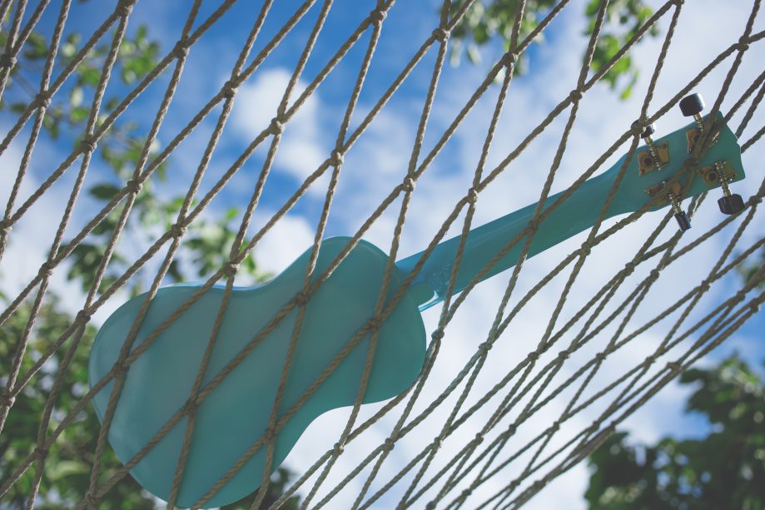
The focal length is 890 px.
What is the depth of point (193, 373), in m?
0.677
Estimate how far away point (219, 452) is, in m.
0.683
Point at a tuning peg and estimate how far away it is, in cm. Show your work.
Position in the image: (728, 198)
Endpoints: (716, 162), (735, 213)
Size in pixels = √((735 - 716)² + (213 - 162)²) = 54 px
True size ≈ 4.0 cm
Depth = focal length × true size / size in pixels = 890 × 4.0 / 54 = 65.9 cm
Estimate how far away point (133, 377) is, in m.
0.681
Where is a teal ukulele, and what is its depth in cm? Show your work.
Position in the image: (345, 319)
Endpoints: (109, 437), (733, 141)
Size in pixels = √((733 - 109)² + (437 - 141)²) = 691 px
True size ≈ 52.9 cm
Depth = focal length × true size / size in pixels = 890 × 52.9 / 691 = 68.1 cm
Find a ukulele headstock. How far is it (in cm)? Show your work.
Position in the image: (684, 165)
Endpoints: (625, 198), (736, 136)
Size in pixels = √((736 - 625)² + (198 - 136)²) = 127 px
True size ≈ 9.3 cm
Depth = focal length × true size / size in pixels = 890 × 9.3 / 127 = 65.2 cm
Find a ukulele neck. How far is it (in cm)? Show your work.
Position in the image: (504, 235)
Endpoints: (410, 288), (619, 187)
Size in pixels = √((619 - 410)² + (288 - 187)²) = 232 px
True size ≈ 18.1 cm
Depth = focal length × true size / size in pixels = 890 × 18.1 / 232 = 69.4 cm
